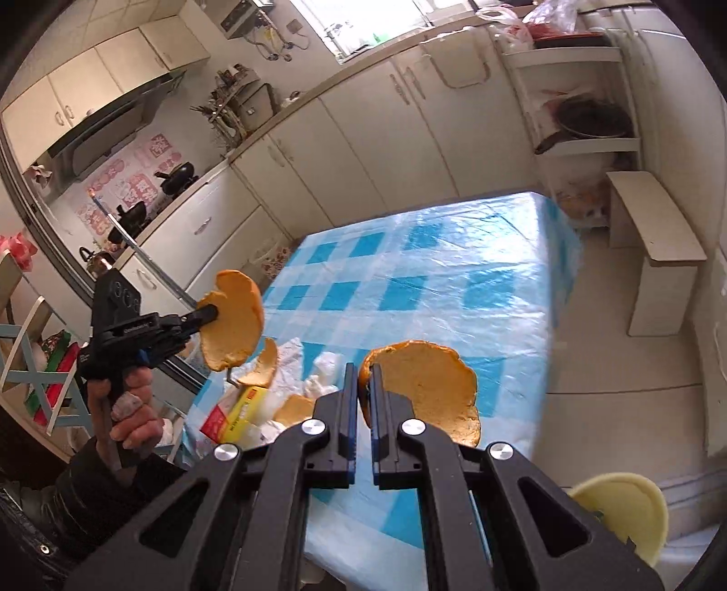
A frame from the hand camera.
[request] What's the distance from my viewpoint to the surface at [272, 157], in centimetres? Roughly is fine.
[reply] around 127 centimetres
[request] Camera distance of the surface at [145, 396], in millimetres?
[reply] around 222 millimetres
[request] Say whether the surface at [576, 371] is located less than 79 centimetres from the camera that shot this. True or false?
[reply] true
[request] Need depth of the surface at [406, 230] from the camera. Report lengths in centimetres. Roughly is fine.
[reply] around 44 centimetres
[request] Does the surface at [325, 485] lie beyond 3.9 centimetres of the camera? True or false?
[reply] true
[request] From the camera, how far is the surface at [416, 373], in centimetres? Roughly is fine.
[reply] around 13 centimetres
